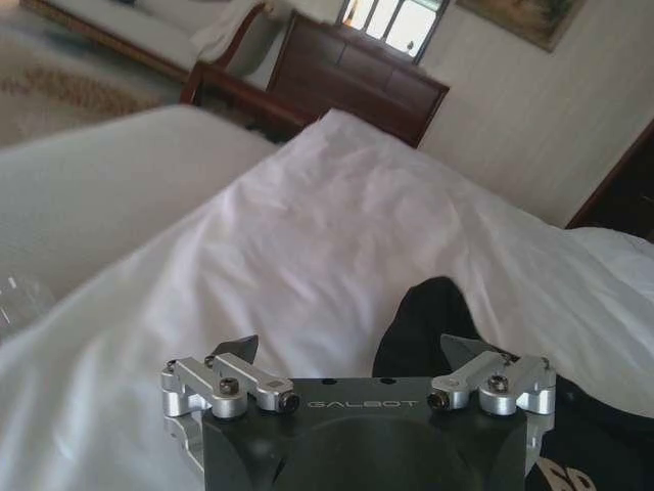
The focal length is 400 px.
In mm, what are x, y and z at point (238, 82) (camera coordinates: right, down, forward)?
(-325, -603, 1438)

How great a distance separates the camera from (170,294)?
14.09 inches

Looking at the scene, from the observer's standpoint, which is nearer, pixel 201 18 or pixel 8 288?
pixel 8 288

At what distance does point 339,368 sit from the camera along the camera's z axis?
0.36 m

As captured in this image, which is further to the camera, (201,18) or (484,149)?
(484,149)

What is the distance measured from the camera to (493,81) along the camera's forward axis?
3.09m

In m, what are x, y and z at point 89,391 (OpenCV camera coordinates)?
(-0.142, 0.083, 0.237)

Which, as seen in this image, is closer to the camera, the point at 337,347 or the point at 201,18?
the point at 337,347

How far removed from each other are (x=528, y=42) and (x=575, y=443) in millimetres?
3298

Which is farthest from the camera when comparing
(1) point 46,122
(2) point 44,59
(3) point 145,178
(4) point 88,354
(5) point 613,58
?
(5) point 613,58

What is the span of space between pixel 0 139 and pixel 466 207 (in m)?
1.76

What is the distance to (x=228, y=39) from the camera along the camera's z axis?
8.214ft

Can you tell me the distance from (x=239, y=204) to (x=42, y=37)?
10.234 feet

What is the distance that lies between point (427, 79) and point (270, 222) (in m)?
2.55

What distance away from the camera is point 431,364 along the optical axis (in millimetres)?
386

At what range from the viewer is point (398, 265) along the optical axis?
581 mm

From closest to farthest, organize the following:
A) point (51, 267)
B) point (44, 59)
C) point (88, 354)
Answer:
point (88, 354), point (51, 267), point (44, 59)

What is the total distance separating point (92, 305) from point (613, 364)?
0.71m

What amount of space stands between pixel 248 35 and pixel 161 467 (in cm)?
277.6

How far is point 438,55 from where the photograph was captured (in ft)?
10.03

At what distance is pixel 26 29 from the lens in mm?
2721

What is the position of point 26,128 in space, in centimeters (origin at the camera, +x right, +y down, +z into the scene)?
(-131.0, -52.8, 172.5)

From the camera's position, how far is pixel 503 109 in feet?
10.38
